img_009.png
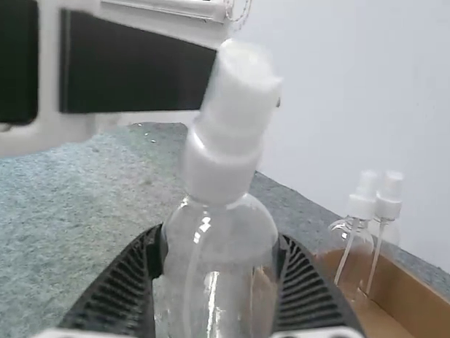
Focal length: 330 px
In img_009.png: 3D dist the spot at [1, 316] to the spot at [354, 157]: 493mm
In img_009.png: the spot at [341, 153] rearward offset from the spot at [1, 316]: 250mm
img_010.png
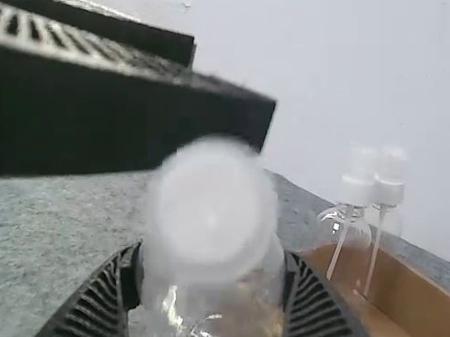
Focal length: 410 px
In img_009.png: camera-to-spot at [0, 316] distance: 294mm
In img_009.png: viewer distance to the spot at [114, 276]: 98mm
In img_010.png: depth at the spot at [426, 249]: 483mm
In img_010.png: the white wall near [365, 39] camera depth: 502mm
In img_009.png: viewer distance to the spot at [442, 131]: 430mm
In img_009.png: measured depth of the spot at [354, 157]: 528mm
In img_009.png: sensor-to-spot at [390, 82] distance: 473mm
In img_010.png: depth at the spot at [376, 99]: 504mm
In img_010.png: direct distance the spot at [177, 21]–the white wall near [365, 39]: 350mm
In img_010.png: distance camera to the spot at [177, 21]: 719mm
